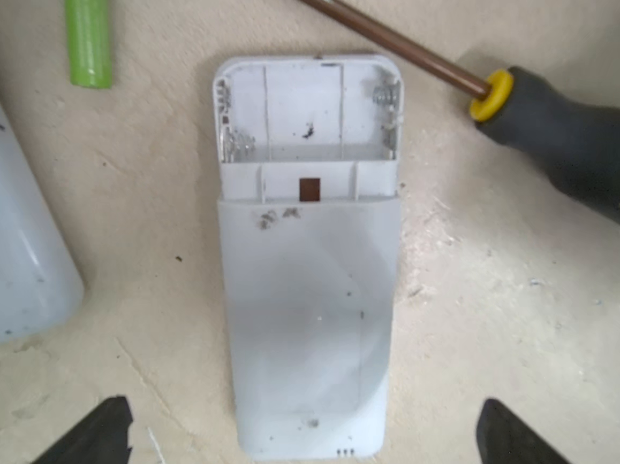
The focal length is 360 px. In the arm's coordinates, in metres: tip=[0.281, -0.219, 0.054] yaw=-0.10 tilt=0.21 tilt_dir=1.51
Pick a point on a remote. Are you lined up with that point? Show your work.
Remote: pixel (309, 261)
Going straight down, the gripper lands at: (299, 363)
Gap right in the image ≈ 0.003 m
Gap up in the image ≈ 0.033 m
Image right, in the arm's axes = (cos(yaw), sin(yaw)) = (cos(-0.10), sin(-0.10)) = (0.995, -0.100)
Image up, in the arm's axes = (-sin(yaw), cos(yaw)) = (0.100, 0.995)
Move = gap right × image right + gap up × image up = 0.003 × (0.995, -0.100) + 0.033 × (0.100, 0.995) = (0.006, 0.033) m
New position = tip + move = (0.281, -0.219) + (0.006, 0.033) = (0.287, -0.186) m
Length of the move = √(0.006² + 0.033²) = 0.034 m
Lined up (within 0.02 m)? 0.034 ≥ 0.02, so no
